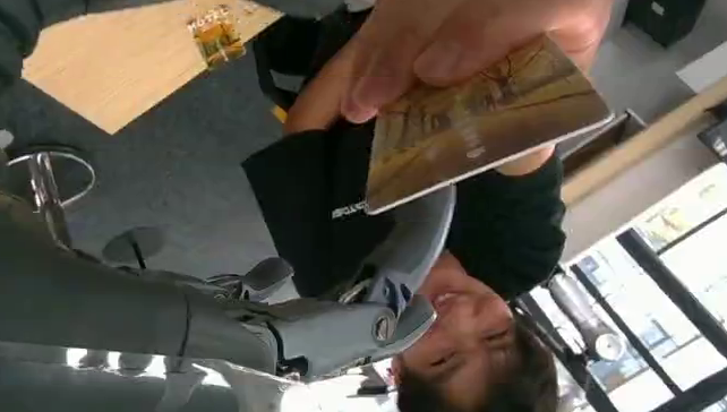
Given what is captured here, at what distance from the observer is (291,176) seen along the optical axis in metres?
0.777

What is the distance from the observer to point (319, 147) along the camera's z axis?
79.2cm

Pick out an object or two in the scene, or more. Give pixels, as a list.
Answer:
- card (480,123)

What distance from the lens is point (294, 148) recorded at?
2.595 ft

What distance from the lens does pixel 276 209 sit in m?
0.780

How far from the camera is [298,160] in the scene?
783mm

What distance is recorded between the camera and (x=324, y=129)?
32.25 inches

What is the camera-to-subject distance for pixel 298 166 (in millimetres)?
779

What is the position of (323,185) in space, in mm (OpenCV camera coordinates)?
(-64, -33, 769)

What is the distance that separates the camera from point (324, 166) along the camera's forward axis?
2.569ft
